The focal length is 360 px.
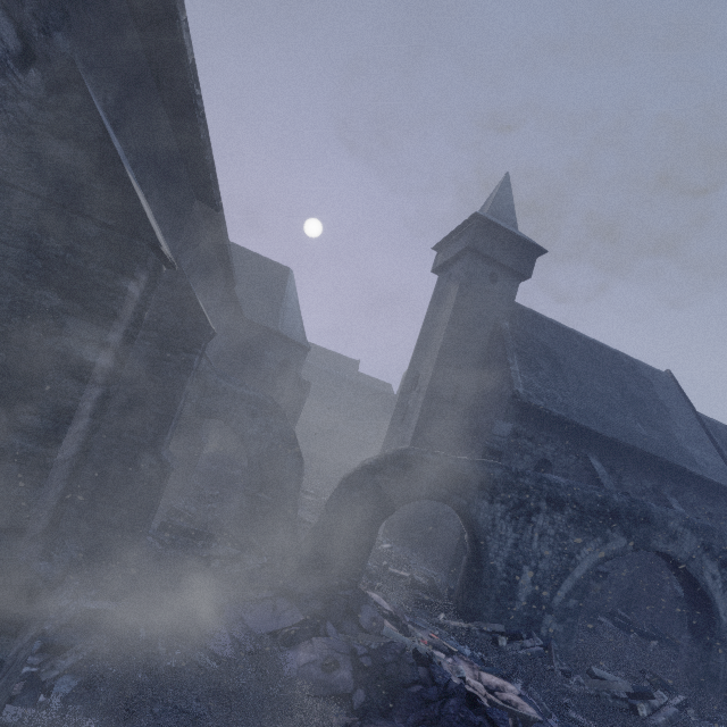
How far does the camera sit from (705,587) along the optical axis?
34.9 feet

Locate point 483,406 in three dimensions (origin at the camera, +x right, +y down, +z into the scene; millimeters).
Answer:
(5296, 1882, 16062)

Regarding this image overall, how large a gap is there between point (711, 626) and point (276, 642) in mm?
12851

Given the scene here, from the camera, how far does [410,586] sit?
396 inches

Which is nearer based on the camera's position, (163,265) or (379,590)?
(163,265)

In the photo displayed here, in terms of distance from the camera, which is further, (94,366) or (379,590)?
(379,590)

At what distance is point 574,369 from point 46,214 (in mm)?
19842

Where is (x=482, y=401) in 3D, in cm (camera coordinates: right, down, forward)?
(532, 170, 1628)

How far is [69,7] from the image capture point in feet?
9.71

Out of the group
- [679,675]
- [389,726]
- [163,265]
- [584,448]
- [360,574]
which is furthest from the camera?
[584,448]

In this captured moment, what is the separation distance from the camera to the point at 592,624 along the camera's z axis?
13.0 meters

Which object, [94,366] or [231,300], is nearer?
[94,366]

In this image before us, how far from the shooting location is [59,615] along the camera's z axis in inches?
202

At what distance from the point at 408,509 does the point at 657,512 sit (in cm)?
847

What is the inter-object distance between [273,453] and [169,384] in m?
3.76

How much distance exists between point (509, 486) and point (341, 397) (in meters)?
30.1

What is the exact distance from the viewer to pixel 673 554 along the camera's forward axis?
10.6 metres

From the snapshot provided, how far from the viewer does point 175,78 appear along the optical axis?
412cm

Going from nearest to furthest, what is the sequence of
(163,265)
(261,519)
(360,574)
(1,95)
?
1. (1,95)
2. (163,265)
3. (360,574)
4. (261,519)

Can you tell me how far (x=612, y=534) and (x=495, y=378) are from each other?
23.4ft

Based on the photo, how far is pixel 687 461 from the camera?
16.8m

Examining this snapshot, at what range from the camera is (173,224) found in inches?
254

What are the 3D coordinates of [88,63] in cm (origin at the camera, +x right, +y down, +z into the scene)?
(-253, -276, 334)
